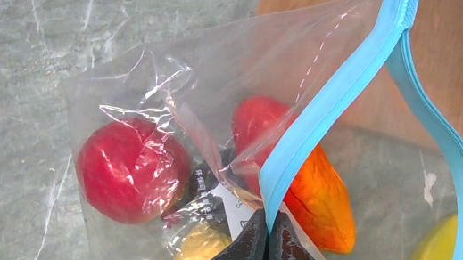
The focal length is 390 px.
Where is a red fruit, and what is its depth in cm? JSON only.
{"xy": [134, 162], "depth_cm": 25.1}
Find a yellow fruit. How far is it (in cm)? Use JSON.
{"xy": [431, 256], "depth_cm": 31.5}
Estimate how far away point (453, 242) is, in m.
0.313
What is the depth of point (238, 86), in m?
0.332
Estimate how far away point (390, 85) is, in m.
0.360
